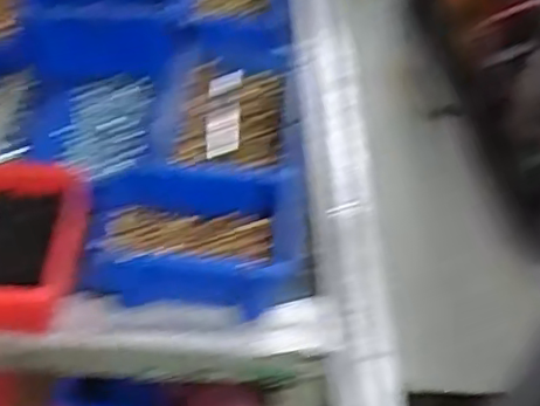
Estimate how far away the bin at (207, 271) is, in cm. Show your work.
Endpoints: (87, 242), (304, 242)
True size ~ 17.5 cm
Size in the image = 304 - 87 = 217 px
Focal length ~ 720 px
Distance from the camera = focal length * true size / size in the image = 720 * 17.5 / 217 = 58.1 cm
